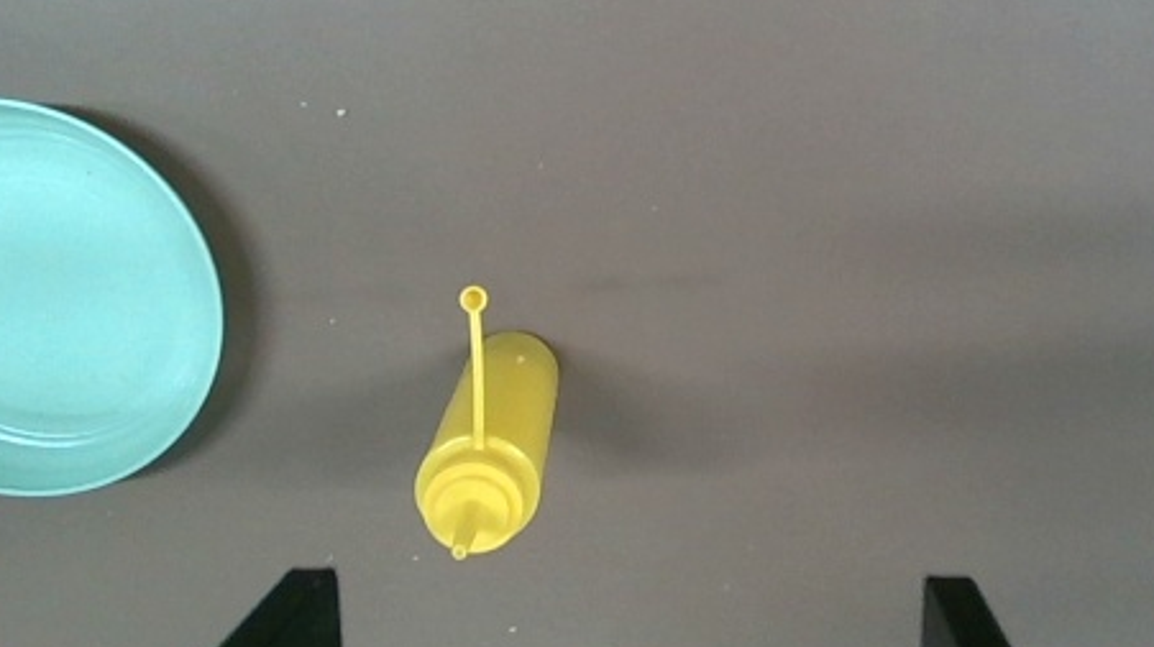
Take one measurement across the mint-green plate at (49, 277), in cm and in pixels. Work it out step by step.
Physical size ≈ 19.1 cm
Edge pixels: (52, 111), (52, 492)
Size in the image = 492 - 111 = 381 px
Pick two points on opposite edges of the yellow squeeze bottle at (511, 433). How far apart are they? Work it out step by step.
Physical size ≈ 4.4 cm
Edge pixels: (444, 417), (549, 443)
Size in the image = √((549 - 444)² + (443 - 417)²) = 108 px
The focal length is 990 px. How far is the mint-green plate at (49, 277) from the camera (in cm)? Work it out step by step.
Depth = focal length × physical size / size in the image = 990 × 19.1 / 381 = 49.6 cm
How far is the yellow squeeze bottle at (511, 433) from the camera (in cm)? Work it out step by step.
Depth = focal length × physical size / size in the image = 990 × 4.4 / 108 = 40.3 cm
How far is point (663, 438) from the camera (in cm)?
52.5
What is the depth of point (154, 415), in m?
0.496
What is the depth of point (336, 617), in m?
0.148
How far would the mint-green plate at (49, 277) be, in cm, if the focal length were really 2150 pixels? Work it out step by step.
Depth = focal length × physical size / size in the image = 2150 × 19.1 / 381 = 107.8 cm
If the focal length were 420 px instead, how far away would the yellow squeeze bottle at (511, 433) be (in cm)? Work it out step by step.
Depth = focal length × physical size / size in the image = 420 × 4.4 / 108 = 17.1 cm
